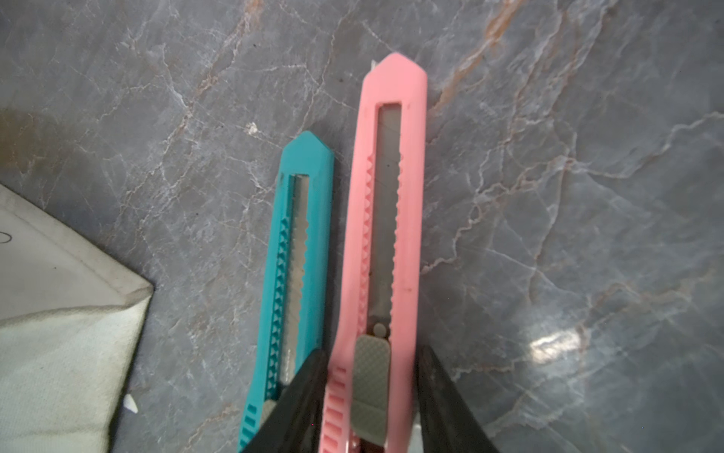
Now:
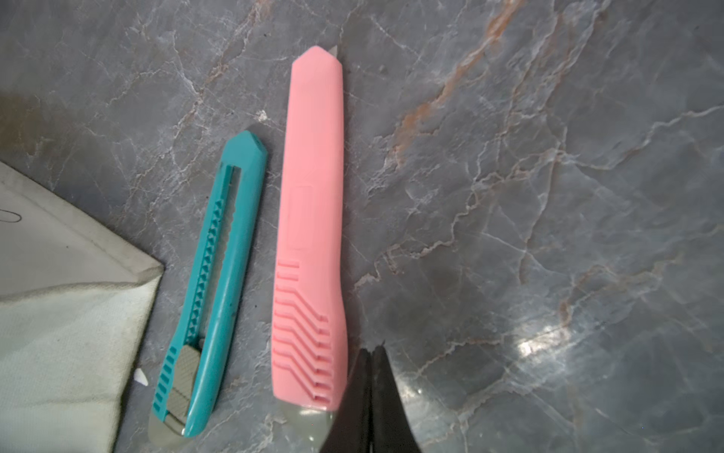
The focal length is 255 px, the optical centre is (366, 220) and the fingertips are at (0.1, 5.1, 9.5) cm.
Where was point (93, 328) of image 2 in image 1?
[79, 354]
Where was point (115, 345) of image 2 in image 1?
[102, 372]
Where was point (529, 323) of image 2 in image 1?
[542, 348]
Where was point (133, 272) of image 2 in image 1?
[122, 293]
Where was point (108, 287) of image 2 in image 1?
[92, 312]
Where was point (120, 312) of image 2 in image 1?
[108, 336]
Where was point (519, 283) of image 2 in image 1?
[529, 303]
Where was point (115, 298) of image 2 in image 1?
[101, 322]
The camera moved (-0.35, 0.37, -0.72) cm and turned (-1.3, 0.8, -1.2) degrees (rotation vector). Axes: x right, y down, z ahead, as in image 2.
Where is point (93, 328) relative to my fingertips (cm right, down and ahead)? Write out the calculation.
Same point in image 1: (79, 354)
Lens distortion: small
Without the rotation = (79, 354) rotated by (1.3, -0.8, 1.2) degrees = (71, 343)
Parallax in x = 71 − 93 = -22 px
Pixels from centre = 71 − 366 = -295 px
Depth = (focal length × move right − pixels from centre × move ahead) / parallax = (255 × (-0.35) − (-295) × (-0.72)) / (-22) = (-89.25 − 212.4) / (-22) = -301.65 / (-22) = 13.7 cm
Right of the camera ≈ -14.7 cm
Down from the camera ≈ 5.4 cm
Offset = (right, down, depth) − fingertips = (-14.7, 5.4, 13.7) − (0.1, 5.1, 9.5) = (-14.8, 0.3, 4.2) cm
Between the fingers? no
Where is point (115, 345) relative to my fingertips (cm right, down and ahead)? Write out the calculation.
Same point in image 1: (102, 372)
Lens distortion: small
Without the rotation = (102, 372) rotated by (1.3, -0.8, 1.2) degrees = (95, 361)
Parallax in x = 95 − 115 = -20 px
Pixels from centre = 95 − 366 = -271 px
Depth = (focal length × move right − pixels from centre × move ahead) / parallax = (255 × (-0.35) − (-271) × (-0.72)) / (-20) = (-89.25 − 195.12) / (-20) = -284.37 / (-20) = 14.2 cm
Right of the camera ≈ -14.0 cm
Down from the camera ≈ 6.5 cm
Offset = (right, down, depth) − fingertips = (-14.0, 6.5, 14.2) − (0.1, 5.1, 9.5) = (-14.1, 1.4, 4.7) cm
Between the fingers? no
